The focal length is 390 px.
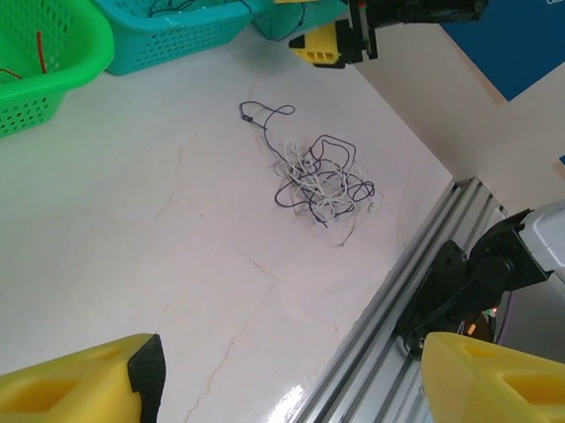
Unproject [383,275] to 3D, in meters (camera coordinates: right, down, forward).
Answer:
(0.123, 0.079, 0.477)

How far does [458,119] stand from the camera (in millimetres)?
691

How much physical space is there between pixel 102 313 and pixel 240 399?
132 millimetres

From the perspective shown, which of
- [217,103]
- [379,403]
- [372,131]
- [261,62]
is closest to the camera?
[379,403]

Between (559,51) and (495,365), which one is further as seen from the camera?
(559,51)

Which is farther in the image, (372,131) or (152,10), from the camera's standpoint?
(372,131)

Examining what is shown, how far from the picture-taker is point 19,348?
0.268m

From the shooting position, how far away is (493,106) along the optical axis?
649 mm

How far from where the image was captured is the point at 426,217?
58.1cm

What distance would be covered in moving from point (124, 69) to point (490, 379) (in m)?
0.429

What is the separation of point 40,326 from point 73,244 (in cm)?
6.7

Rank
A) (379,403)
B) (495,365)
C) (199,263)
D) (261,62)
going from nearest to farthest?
(495,365) → (199,263) → (379,403) → (261,62)

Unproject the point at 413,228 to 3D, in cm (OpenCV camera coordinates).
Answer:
(18.6, 2.4, 55.0)

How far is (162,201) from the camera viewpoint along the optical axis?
37.4cm

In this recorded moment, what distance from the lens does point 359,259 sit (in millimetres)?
470

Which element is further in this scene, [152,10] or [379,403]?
[152,10]

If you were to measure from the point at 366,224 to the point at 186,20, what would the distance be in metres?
0.313

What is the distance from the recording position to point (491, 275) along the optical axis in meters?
0.404

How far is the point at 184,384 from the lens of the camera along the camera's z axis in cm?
31.0

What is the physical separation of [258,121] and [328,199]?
133mm

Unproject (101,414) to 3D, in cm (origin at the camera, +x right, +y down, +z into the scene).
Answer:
(-3.1, 3.5, 6.7)

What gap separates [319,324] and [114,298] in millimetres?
198

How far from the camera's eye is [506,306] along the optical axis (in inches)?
22.56
